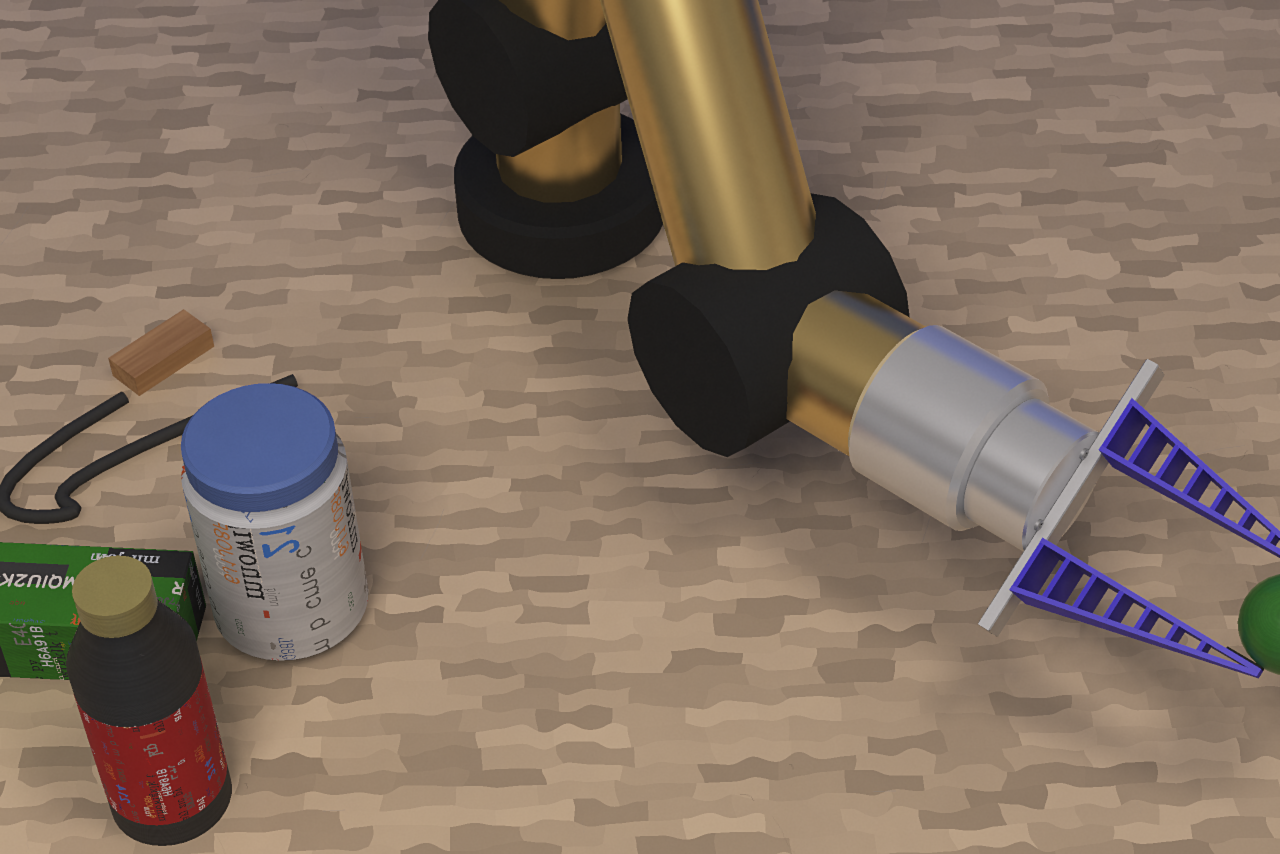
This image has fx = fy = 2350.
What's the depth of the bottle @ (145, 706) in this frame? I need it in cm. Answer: The camera is 90.7cm from the bottle @ (145, 706).
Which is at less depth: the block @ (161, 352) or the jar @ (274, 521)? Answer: Going with the jar.
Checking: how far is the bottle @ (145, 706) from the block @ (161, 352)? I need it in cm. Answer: About 29.5cm.
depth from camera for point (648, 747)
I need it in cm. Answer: The depth is 100.1cm.
